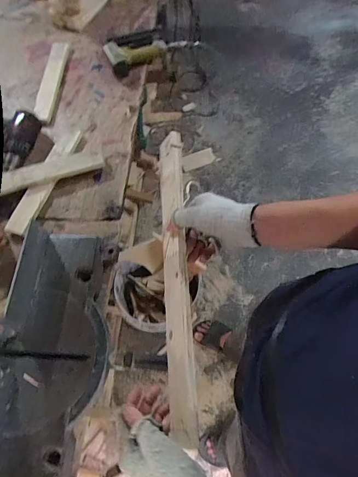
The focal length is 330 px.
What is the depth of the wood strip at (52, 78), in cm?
91.3
